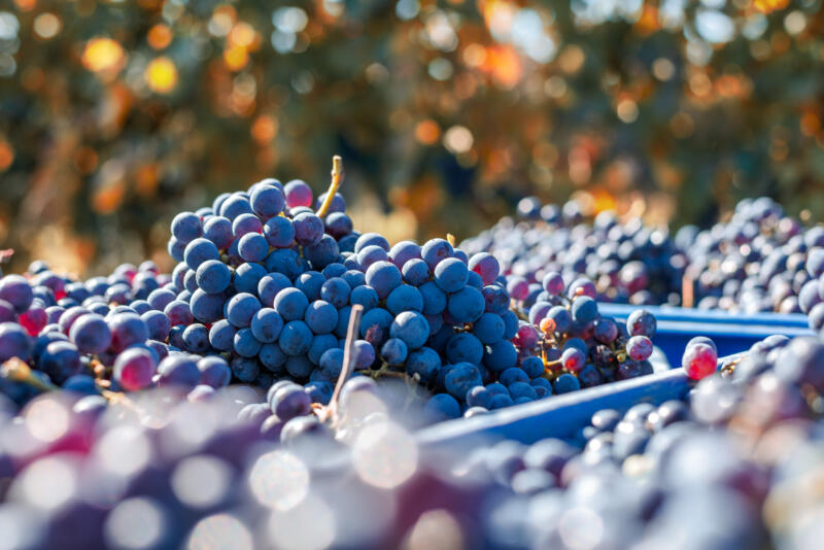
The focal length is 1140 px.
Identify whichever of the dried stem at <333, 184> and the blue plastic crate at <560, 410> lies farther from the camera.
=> the dried stem
